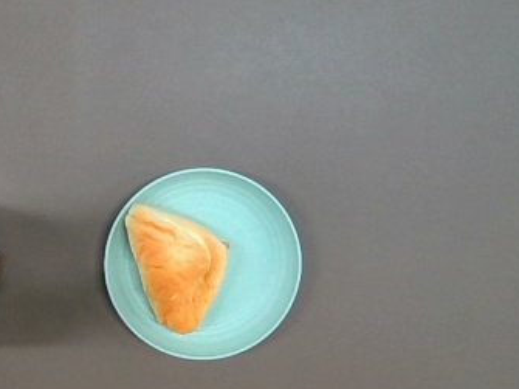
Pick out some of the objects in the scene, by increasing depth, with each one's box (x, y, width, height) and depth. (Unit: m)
1. bread slice: [125, 205, 103, 130], 0.575 m
2. light green plate: [104, 169, 198, 191], 0.615 m

